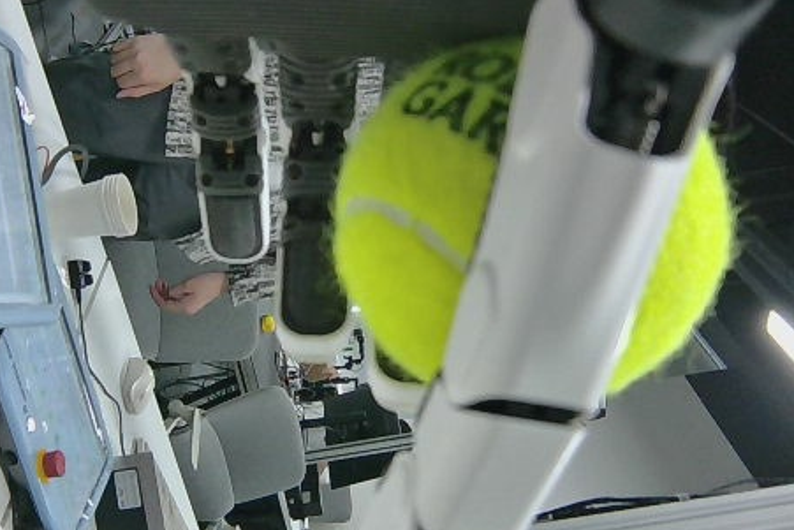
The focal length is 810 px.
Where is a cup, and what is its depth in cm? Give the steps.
Location: (94, 210)
Opposite edges: (91, 184), (91, 236)
Size in pixels = 236 - 184 = 52 px
True size ≈ 6.3 cm
Depth = focal length · true size / size in pixels = 810 · 6.3 / 52 = 98.1 cm
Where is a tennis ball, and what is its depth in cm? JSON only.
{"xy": [421, 159], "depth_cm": 9.3}
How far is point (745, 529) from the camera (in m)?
0.595
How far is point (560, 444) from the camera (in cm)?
8.5
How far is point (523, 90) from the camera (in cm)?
7.5
